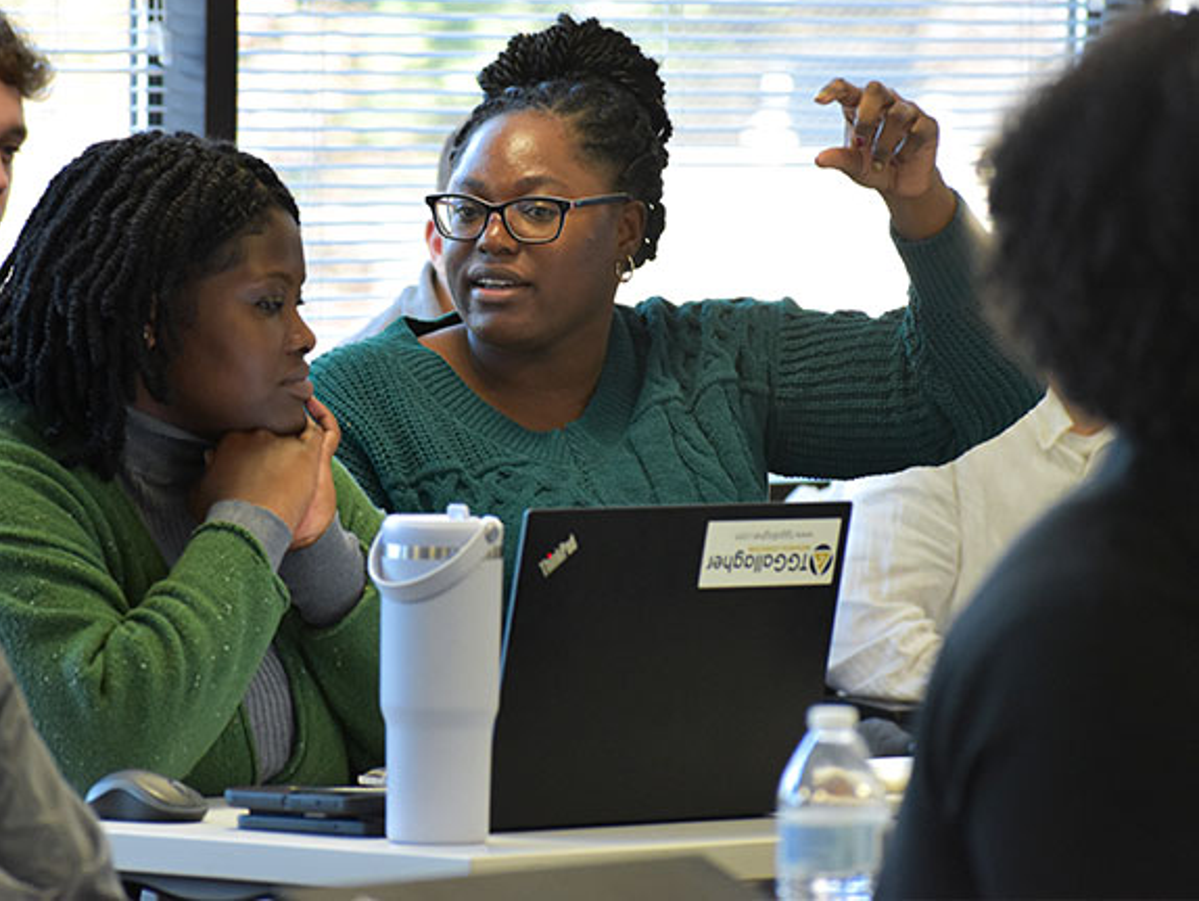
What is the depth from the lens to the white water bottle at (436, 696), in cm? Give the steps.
Opposite edges: (434, 514), (434, 846)
True span across the view ≈ 24.3 cm
Span in pixels = 846 − 514 = 332 px
Focal length ≈ 6720 px
Distance = focal length × true span ÷ span in pixels = 6720 × 24.3 ÷ 332 = 491.9 cm
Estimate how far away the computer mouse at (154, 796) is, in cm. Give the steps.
Opposite edges: (84, 798), (207, 802)
True span across the view ≈ 9.2 cm
Span in pixels = √((207 − 84)² + (802 − 798)²) = 123 px
Distance = focal length × true span ÷ span in pixels = 6720 × 9.2 ÷ 123 = 502.6 cm
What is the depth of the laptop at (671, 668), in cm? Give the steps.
Opposite edges: (501, 670), (827, 670)
True span across the view ≈ 24.2 cm
Span in pixels = 827 − 501 = 326 px
Distance = focal length × true span ÷ span in pixels = 6720 × 24.2 ÷ 326 = 498.8 cm
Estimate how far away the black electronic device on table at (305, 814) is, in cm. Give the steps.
Opposite edges: (226, 802), (386, 802)
True span across the view ≈ 11.8 cm
Span in pixels = 386 − 226 = 160 px
Distance = focal length × true span ÷ span in pixels = 6720 × 11.8 ÷ 160 = 495.6 cm
